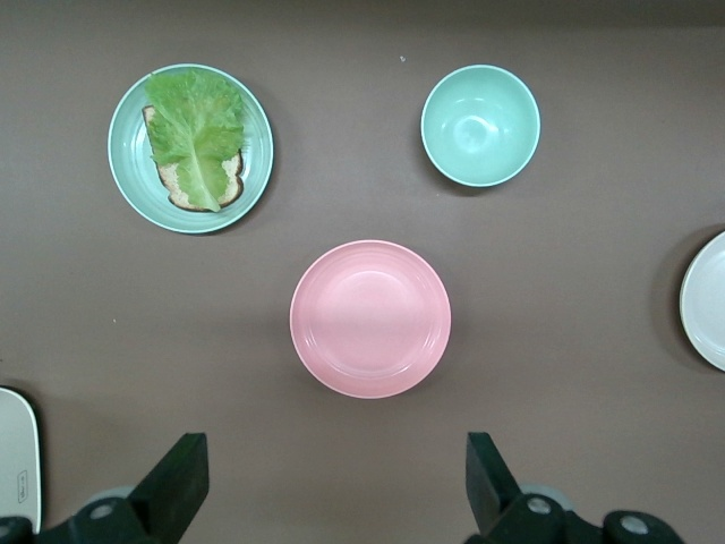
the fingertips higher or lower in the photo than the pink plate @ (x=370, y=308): lower
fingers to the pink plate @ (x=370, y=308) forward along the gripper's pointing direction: 0.401m
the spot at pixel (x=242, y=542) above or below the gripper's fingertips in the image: below
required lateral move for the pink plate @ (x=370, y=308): right
